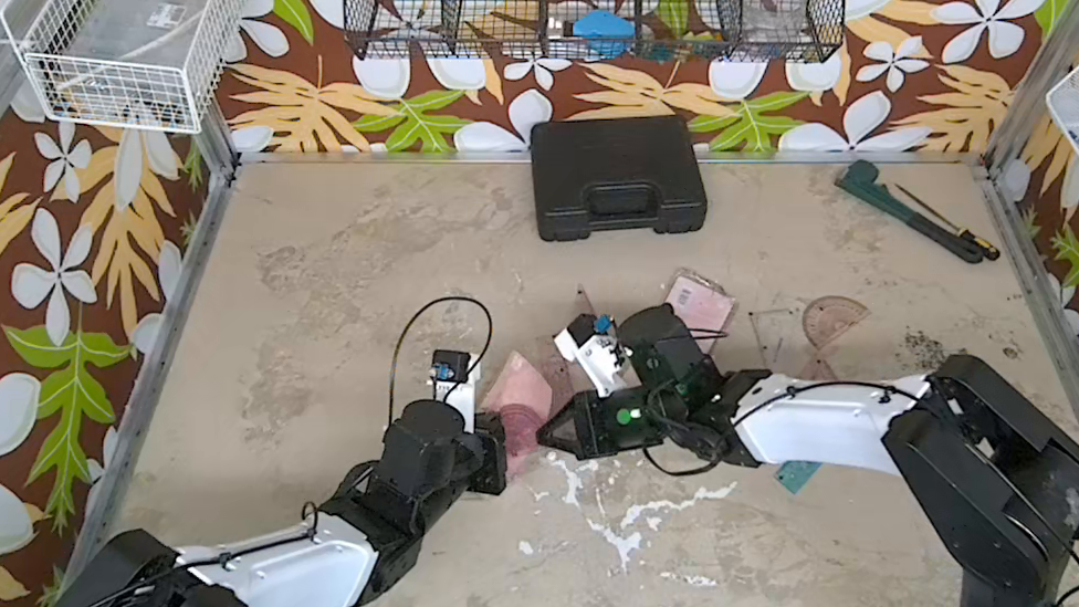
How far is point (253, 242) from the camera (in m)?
1.142
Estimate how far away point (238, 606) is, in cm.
46.3
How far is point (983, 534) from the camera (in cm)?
49.3
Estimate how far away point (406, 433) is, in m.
0.684
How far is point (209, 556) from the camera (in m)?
0.506
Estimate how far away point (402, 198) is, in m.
1.195
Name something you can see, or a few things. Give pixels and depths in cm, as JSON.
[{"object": "pink protractor", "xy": [825, 317], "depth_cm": 105.3}, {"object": "green pipe wrench", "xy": [859, 177], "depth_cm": 119.5}, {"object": "black plastic tool case", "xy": [588, 173], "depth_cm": 117.1}]
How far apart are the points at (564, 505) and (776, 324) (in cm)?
36.2
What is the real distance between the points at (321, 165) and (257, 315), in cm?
28.9
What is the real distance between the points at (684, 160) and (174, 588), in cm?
85.0
